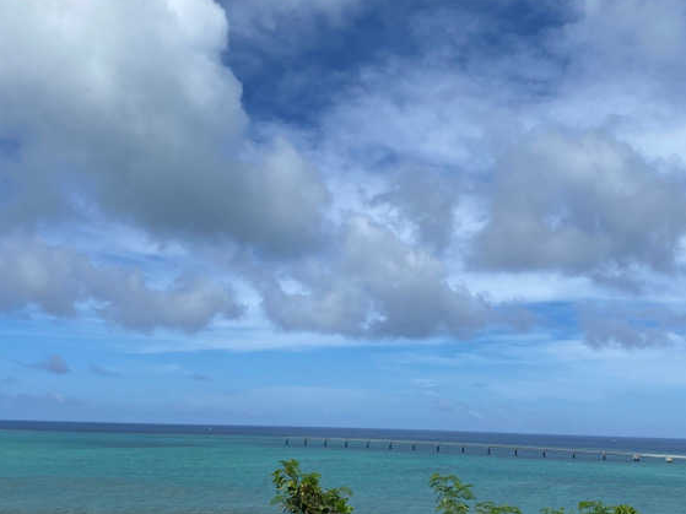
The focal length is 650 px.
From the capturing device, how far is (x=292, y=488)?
18.5ft

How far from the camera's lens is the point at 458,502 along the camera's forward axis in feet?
22.8

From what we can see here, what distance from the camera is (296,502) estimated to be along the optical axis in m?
5.61

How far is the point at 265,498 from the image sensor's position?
7464 cm
